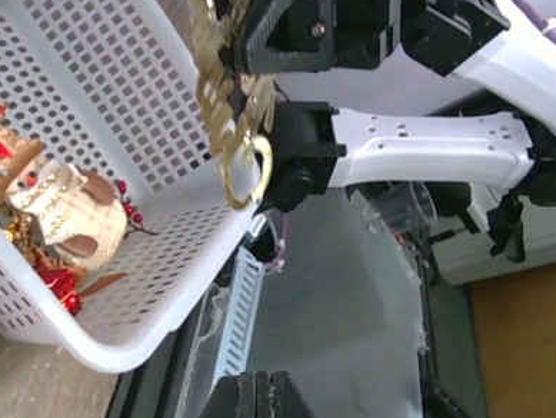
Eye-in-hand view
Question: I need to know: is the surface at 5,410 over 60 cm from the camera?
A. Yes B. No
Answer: B

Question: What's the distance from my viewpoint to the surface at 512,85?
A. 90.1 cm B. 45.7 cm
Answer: B

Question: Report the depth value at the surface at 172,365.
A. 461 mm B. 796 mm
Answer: A

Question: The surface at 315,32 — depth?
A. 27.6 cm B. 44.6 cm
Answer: A

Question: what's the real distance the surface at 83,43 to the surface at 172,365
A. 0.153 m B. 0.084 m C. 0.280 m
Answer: C

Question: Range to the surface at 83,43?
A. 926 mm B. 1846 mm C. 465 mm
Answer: C

